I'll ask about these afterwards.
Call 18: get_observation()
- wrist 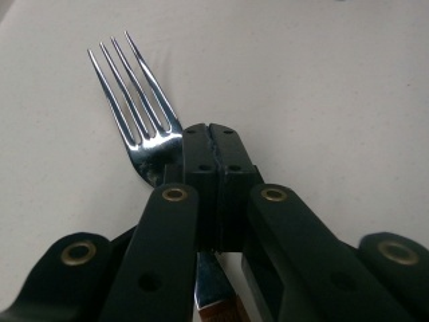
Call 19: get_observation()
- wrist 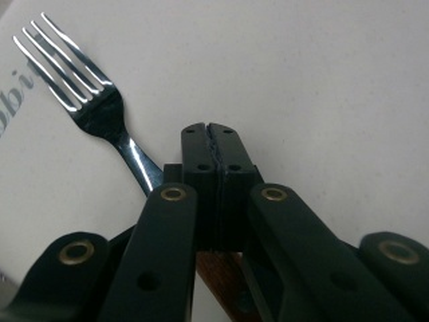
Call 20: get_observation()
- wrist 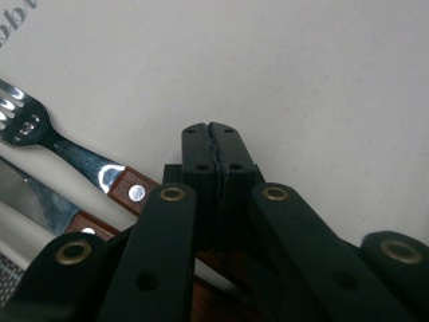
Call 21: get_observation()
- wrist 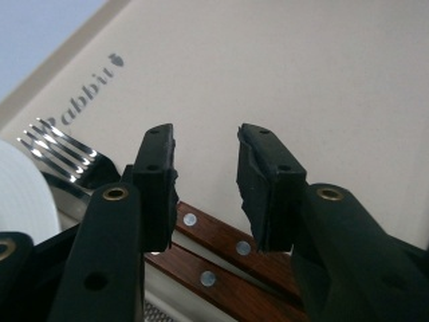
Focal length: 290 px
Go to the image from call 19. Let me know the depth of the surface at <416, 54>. ~11.3 centimetres
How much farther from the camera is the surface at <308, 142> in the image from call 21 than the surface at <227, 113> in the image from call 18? 4.3 centimetres
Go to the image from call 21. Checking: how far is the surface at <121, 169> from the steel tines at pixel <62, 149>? ~4.7 centimetres
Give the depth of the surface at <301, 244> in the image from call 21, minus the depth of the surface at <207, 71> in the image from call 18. -4.4 centimetres
